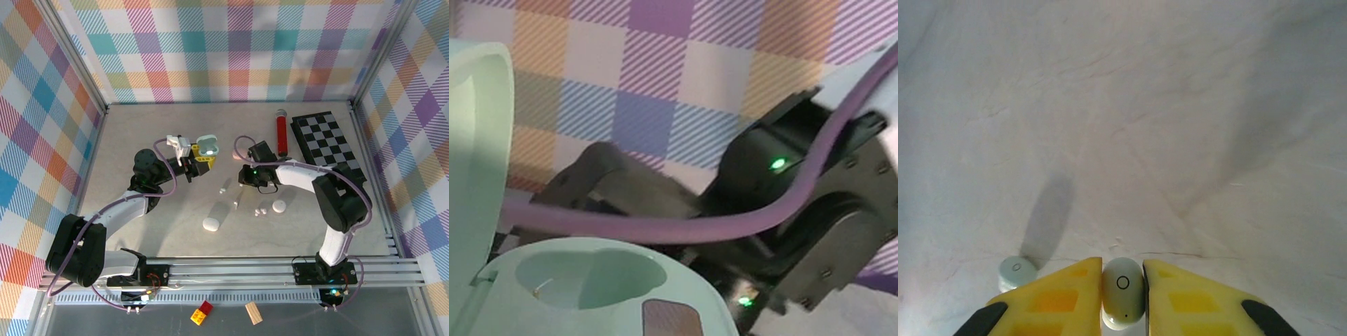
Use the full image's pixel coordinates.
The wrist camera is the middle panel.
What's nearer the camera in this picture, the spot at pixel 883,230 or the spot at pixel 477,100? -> spot at pixel 477,100
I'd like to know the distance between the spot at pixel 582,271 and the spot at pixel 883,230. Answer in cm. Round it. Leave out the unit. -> 18
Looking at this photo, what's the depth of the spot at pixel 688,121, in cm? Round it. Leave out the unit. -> 78
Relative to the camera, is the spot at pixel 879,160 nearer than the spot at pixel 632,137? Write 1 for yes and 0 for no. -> 1
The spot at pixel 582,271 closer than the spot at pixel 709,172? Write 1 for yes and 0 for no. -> 1
